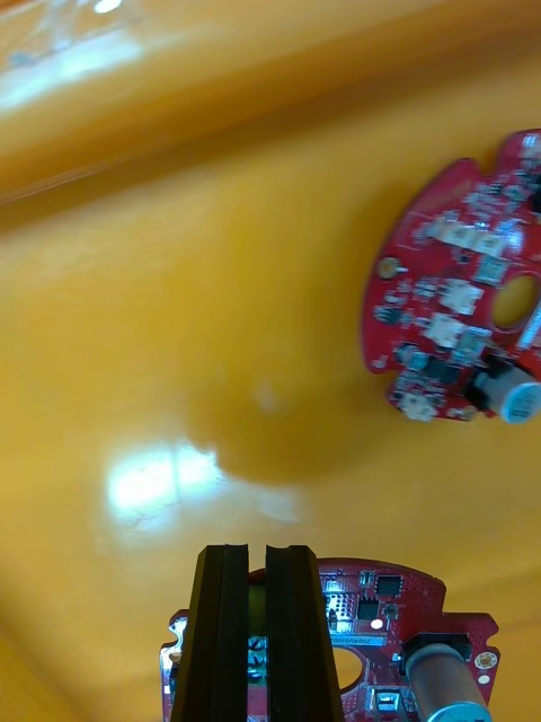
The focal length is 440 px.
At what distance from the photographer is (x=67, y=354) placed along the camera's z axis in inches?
5.60

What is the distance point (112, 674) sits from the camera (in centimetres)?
21.9

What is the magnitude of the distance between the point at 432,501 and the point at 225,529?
8.7 cm

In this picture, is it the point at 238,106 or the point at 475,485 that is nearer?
the point at 238,106

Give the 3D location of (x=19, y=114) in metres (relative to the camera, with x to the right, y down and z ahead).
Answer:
(-0.062, -0.061, 0.113)

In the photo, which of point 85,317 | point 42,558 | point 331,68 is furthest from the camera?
point 42,558

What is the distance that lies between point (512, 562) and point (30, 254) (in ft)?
0.79

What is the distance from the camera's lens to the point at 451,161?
126mm

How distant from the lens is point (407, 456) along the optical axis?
17.3 centimetres

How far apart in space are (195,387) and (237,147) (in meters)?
0.08

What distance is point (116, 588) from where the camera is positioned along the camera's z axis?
19.2cm

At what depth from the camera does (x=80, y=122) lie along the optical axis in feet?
0.38

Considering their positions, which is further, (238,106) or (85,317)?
(85,317)

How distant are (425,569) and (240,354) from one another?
0.14 metres

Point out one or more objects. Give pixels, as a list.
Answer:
- round red circuit board (377, 625)

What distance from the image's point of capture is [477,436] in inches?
6.77

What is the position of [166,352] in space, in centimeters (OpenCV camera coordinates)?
(-3.1, 0.1, 14.5)

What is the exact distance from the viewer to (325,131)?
120mm
